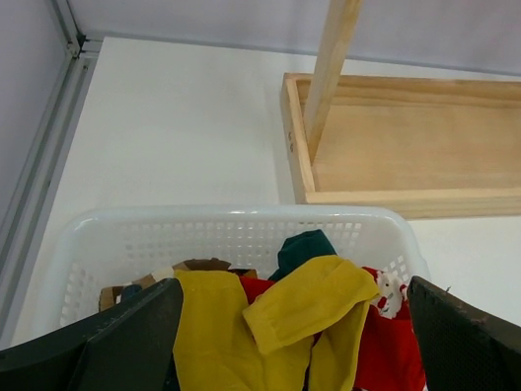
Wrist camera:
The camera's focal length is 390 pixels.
distance gripper fingertips→the basket at x=109, y=247?
29.3 cm
